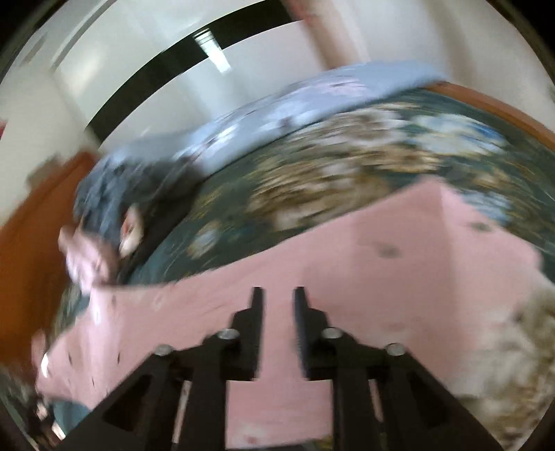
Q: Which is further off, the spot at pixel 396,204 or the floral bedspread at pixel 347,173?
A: the floral bedspread at pixel 347,173
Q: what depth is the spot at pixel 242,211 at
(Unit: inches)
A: roughly 13.2 in
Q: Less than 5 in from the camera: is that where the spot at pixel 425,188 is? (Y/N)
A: N
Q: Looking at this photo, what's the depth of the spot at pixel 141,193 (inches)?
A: roughly 16.0 in
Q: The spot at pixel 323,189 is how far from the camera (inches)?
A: roughly 10.9 in
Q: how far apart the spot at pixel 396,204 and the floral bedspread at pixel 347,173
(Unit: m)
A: roughly 0.100 m
